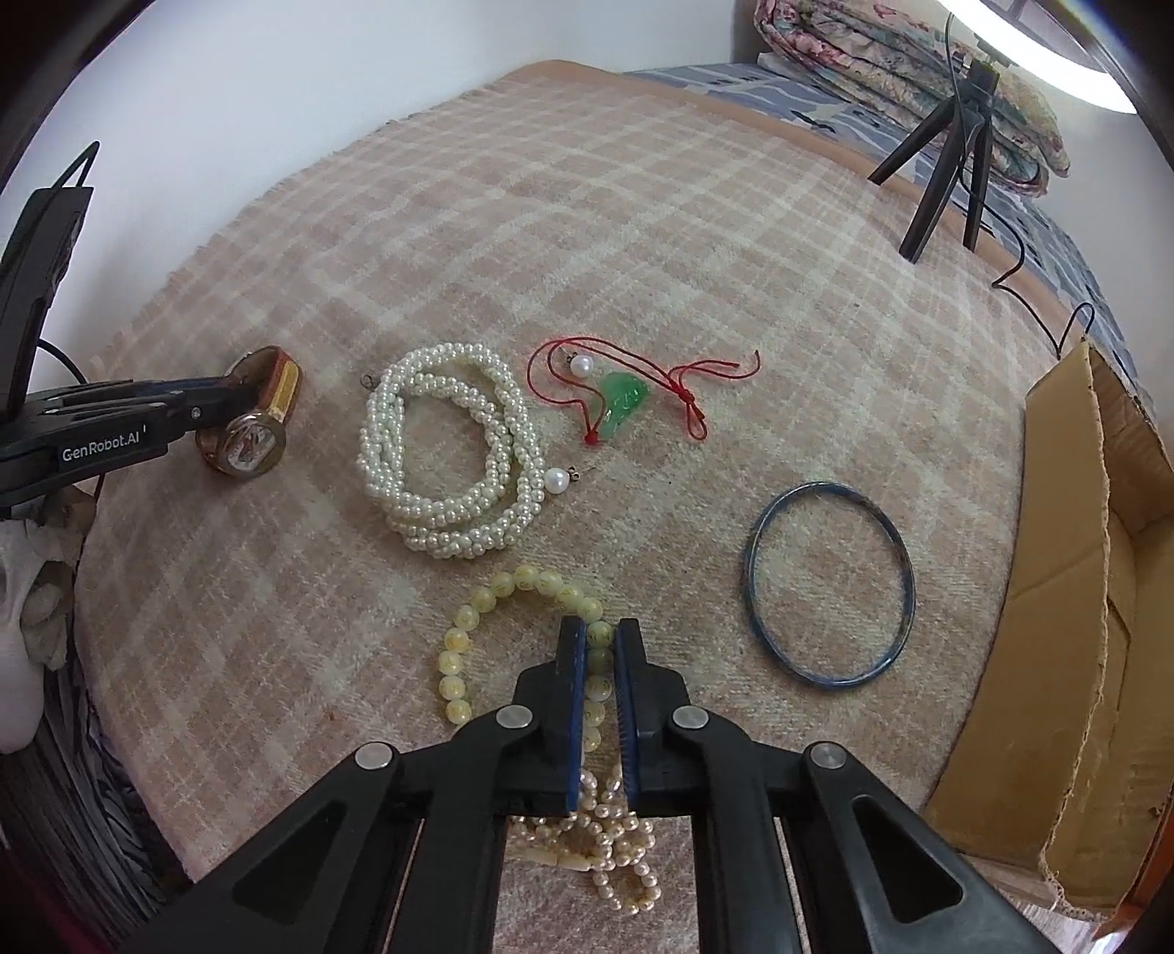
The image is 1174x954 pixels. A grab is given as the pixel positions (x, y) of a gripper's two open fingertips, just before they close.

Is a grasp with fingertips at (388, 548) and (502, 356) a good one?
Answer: No

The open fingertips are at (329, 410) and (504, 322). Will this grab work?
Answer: No

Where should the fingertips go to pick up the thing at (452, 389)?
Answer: [[344, 499], [555, 397]]

